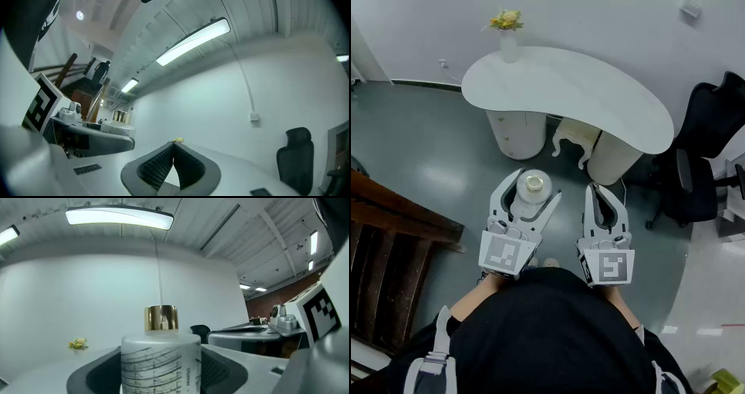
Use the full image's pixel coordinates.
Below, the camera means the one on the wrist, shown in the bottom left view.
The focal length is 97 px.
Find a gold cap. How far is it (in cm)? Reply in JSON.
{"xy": [162, 317], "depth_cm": 7.9}
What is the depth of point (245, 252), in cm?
174.3
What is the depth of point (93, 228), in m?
1.11
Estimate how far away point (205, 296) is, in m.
1.42
